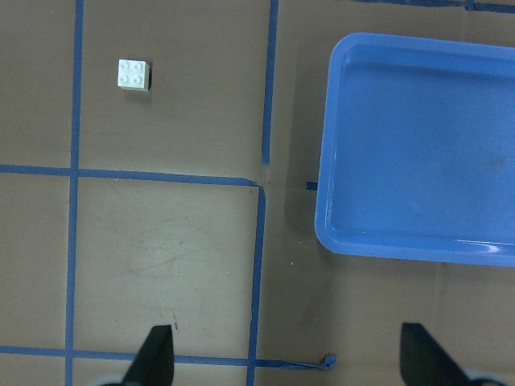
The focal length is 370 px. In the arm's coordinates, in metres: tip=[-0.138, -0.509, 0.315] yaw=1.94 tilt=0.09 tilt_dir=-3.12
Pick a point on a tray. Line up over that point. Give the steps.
Tray: at (417, 174)
Where the gripper would land: (264, 231)
Error right in the picture ≈ 0.198 m
Error up in the picture ≈ 0.068 m
Picture right, in the arm's axes = (cos(yaw), sin(yaw)) = (cos(1.94), sin(1.94)) = (-0.361, 0.933)
Picture up, in the arm's axes = (-sin(yaw), cos(yaw)) = (-0.933, -0.361)
Move = error right * picture right + error up * picture up = 0.198 * (-0.361, 0.933) + 0.068 * (-0.933, -0.361) = (-0.135, 0.160) m
Goal = tip + move = (-0.138, -0.509) + (-0.135, 0.160) = (-0.273, -0.349) m
Length of the move = sqrt((-0.135)^2 + 0.160^2) = 0.209 m
Already lined up (within 0.02 m)? 0.209 >= 0.02, so no
